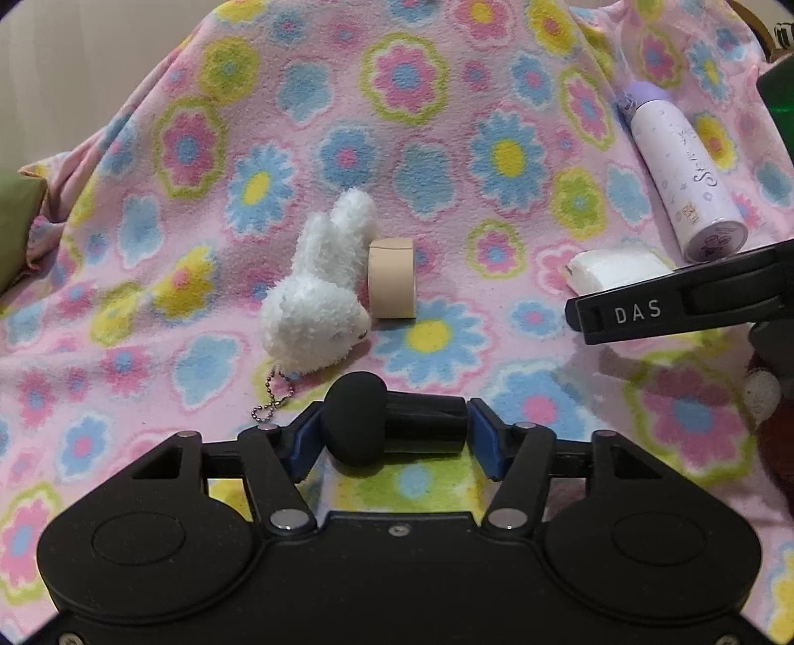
Teleop here, how wide is the beige tape roll near (x=392, y=274) so I can set the jaws? Measure in mm. No need to be exact. Answer in JSON. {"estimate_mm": 26}
I'd like the distance from the camera to the black foam-tipped microphone near (x=367, y=421). Measure in mm. No need to be exact. Answer in JSON. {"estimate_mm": 128}
What size is the beige tape roll near (x=392, y=274) along its longest edge? Measure in mm. No need to be exact. Answer in JSON. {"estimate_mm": 46}
How far is it from the white plush bunny near (x=312, y=316) over to the beige tape roll near (x=392, y=274)? Measure in mm. No need to be exact. Answer in JSON. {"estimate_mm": 56}
Of the two, the white plush bunny near (x=312, y=316) and the beige tape roll near (x=392, y=274), which is closest to the camera? Answer in JSON. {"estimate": "white plush bunny"}
depth of the flowered blanket near (x=475, y=117)
Measure in mm. No need to be exact. Answer in JSON. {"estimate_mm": 246}
